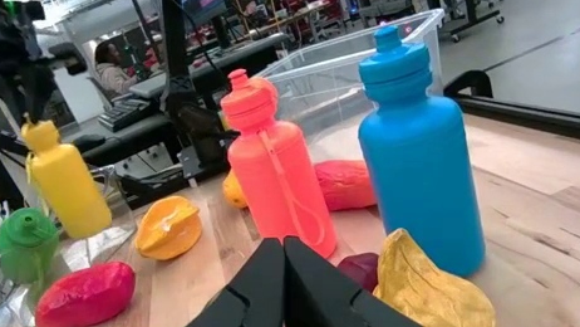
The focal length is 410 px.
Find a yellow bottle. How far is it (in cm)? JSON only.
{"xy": [64, 182], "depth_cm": 57.8}
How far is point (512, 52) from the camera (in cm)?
368.2
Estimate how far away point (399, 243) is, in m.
0.253
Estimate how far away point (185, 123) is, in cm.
73.6
